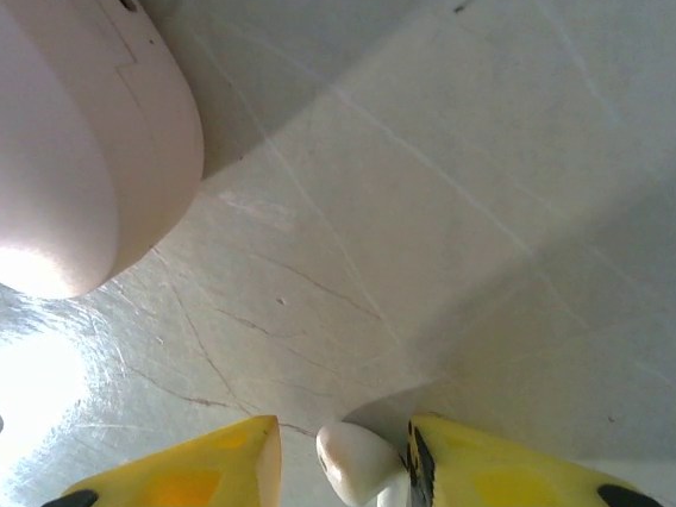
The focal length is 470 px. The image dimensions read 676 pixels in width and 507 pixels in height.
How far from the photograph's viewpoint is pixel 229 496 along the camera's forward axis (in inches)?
2.42

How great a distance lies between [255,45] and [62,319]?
0.084m

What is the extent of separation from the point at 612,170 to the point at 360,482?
0.070 metres

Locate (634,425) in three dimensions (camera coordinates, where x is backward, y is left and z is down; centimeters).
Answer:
(-7.3, -4.7, 2.7)

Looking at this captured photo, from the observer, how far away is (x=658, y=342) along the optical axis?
0.065 m

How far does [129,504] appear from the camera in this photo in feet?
0.199

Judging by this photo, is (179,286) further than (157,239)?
Yes

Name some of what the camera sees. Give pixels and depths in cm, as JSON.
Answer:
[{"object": "pink case", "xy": [57, 133], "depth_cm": 4.8}, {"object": "white earbud", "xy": [360, 463], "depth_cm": 9.0}]

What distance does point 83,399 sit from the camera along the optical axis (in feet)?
0.415

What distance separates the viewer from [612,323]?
66mm

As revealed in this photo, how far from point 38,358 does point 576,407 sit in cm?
12.9

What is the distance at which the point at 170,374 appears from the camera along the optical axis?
107 mm

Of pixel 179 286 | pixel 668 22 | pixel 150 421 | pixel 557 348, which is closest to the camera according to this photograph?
pixel 668 22

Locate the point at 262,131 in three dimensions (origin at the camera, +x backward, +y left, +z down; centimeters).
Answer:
(-6.8, 1.1, -1.8)

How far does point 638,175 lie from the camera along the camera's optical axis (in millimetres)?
55

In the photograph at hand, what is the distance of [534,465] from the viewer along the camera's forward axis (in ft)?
0.225

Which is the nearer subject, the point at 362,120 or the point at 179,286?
the point at 362,120

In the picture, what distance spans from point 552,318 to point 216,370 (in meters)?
0.068
